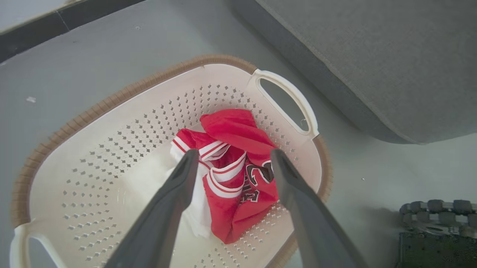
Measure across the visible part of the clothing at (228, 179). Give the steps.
Real span ≈ 16.4 cm
Edge pixels: (214, 113), (241, 233)
Span in the image = √((241 - 214)² + (233 - 113)²) = 123 px
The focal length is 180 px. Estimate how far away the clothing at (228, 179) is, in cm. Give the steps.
Depth = focal length · real span / span in the image = 180 · 16.4 / 123 = 24.0 cm
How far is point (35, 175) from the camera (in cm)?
17.2
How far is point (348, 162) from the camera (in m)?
0.390
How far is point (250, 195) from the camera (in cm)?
24.9
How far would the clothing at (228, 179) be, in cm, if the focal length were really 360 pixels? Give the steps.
Depth = focal length · real span / span in the image = 360 · 16.4 / 123 = 48.0 cm
